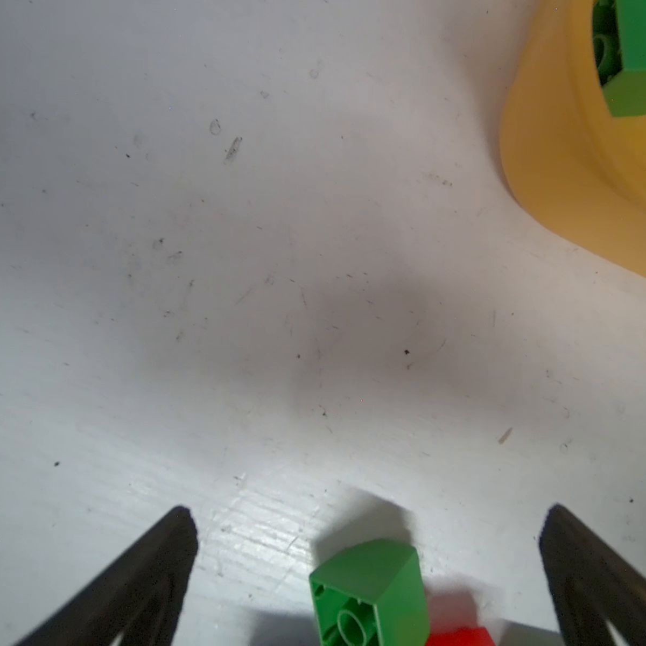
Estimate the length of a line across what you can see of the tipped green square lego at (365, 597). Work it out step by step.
True span: about 4.2 cm
Edge pixels: (313, 606), (424, 588)
Apparent span = sqrt((424 - 313)^2 + (606 - 588)^2) = 112 px
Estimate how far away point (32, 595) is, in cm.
13.2
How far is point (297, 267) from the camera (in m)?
0.147
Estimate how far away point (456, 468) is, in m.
0.154
